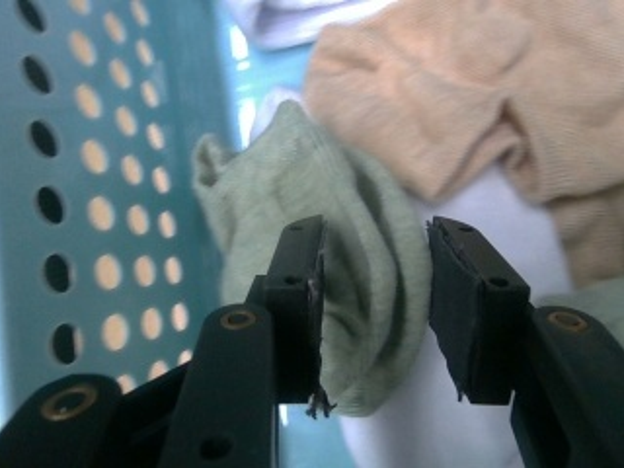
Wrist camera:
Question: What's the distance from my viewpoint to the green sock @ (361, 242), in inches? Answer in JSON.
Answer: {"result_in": 3.4}

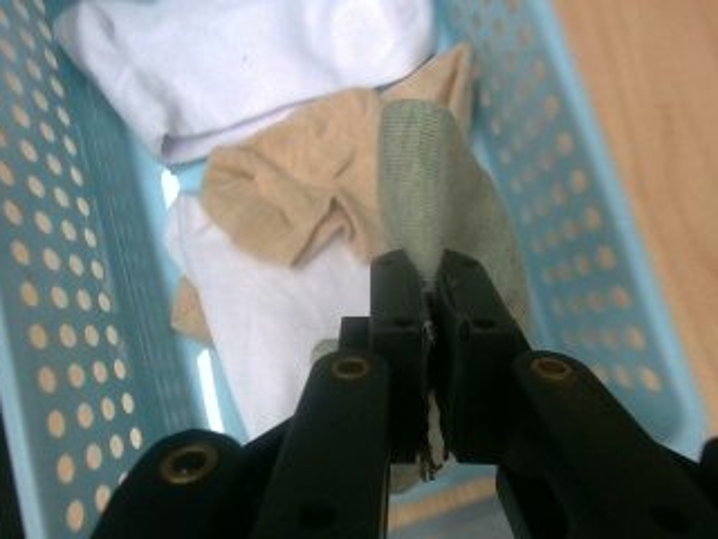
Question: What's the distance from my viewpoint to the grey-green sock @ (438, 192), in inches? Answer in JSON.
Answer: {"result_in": 4.5}

